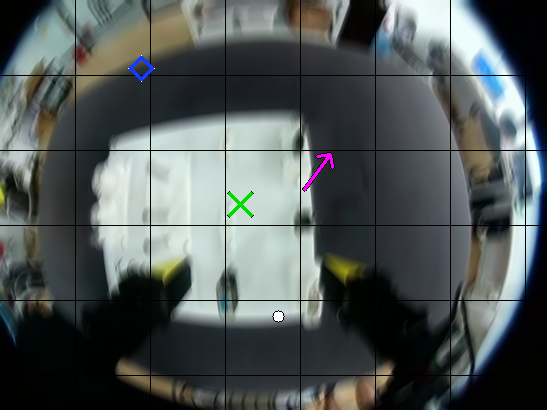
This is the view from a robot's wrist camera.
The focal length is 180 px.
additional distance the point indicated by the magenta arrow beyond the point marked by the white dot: 3.3cm
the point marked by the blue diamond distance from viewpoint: 23.9cm
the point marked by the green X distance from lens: 19.9cm
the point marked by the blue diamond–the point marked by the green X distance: 36.9cm
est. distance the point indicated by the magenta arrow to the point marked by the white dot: 21.2cm
